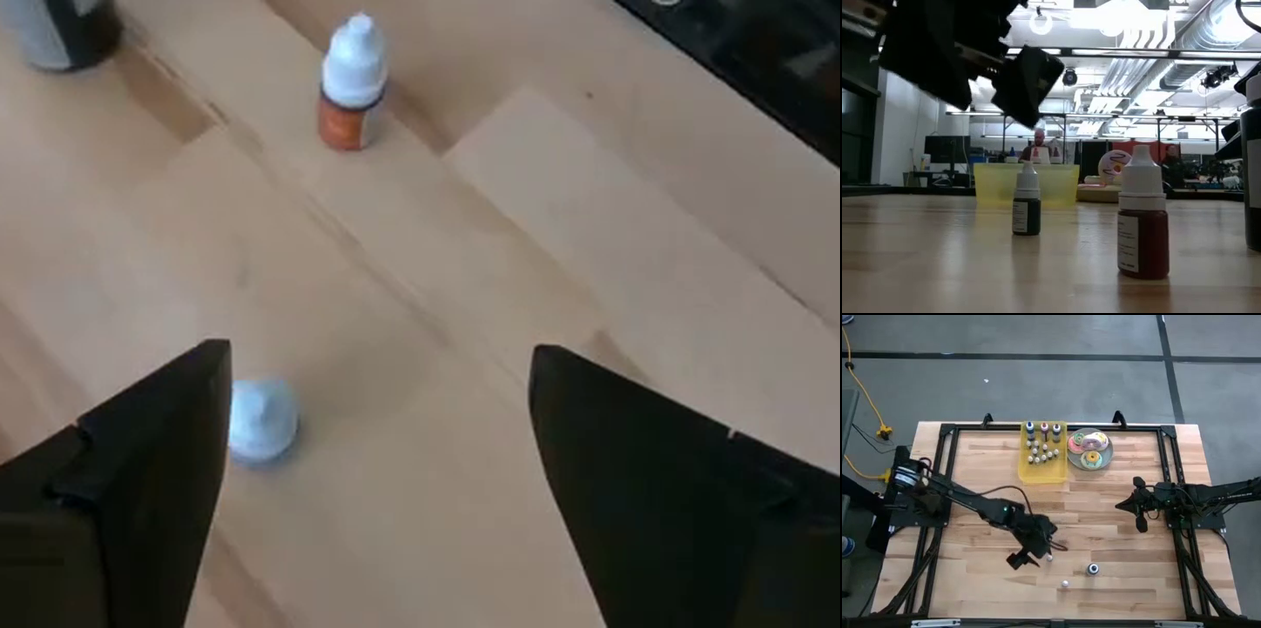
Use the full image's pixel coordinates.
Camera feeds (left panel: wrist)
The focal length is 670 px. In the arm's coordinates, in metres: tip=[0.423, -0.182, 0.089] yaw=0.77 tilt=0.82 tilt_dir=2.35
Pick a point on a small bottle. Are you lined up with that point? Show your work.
Small bottle: pixel (264, 420)
Spot straight below the gripper: (377, 460)
Gap right in the image ≈ -0.025 m
Gap up in the image ≈ 0.000 m
Image right, in the arm's axes = (cos(yaw), sin(yaw)) = (cos(0.77), sin(0.77)) = (0.718, 0.696)
Image up, in the arm's axes = (-sin(yaw), cos(yaw)) = (-0.696, 0.718)
Move = gap right * image right + gap up * image up = -0.025 * (0.718, 0.696) + 0.000 * (-0.696, 0.718) = (-0.018, -0.017) m
New position = tip + move = (0.423, -0.182) + (-0.018, -0.017) = (0.405, -0.199) m
Distance to move = sqrt((-0.018)^2 + (-0.017)^2) = 0.025 m
Lined up (within 0.02 m)? 0.025 >= 0.02, so no
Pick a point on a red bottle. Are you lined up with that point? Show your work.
Red bottle: pixel (350, 86)
Spot straight below the gripper: (377, 460)
Gap right in the image ≈ -0.006 m
Gap up in the image ≈ 0.091 m
Image right, in the arm's axes = (cos(yaw), sin(yaw)) = (cos(0.77), sin(0.77)) = (0.718, 0.696)
Image up, in the arm's axes = (-sin(yaw), cos(yaw)) = (-0.696, 0.718)
Move = gap right * image right + gap up * image up = -0.006 * (0.718, 0.696) + 0.091 * (-0.696, 0.718) = (-0.068, 0.061) m
New position = tip + move = (0.423, -0.182) + (-0.068, 0.061) = (0.355, -0.121) m
Distance to move = sqrt((-0.068)^2 + 0.061^2) = 0.091 m
Lined up (within 0.02 m)? 0.091 >= 0.02, so no
